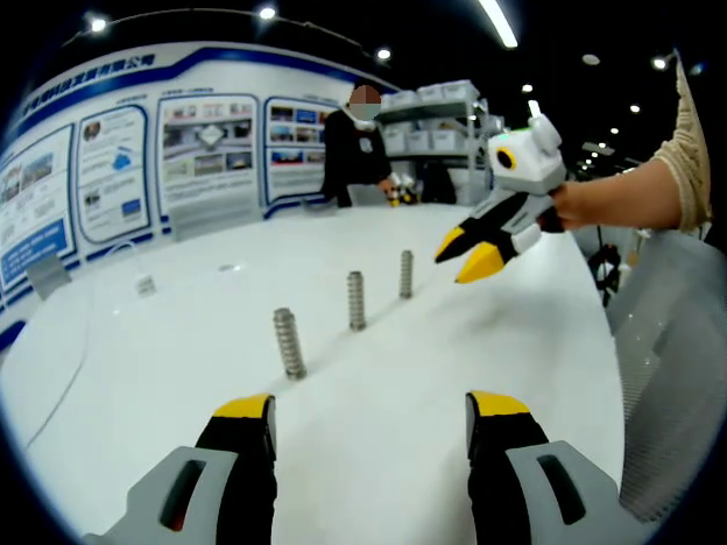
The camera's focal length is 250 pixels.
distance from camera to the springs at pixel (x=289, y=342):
164 mm.
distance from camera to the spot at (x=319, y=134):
2311 mm.
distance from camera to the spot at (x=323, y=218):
1003 mm.
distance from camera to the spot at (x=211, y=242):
691 mm.
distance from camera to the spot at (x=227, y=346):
208 mm.
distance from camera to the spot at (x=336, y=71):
2168 mm.
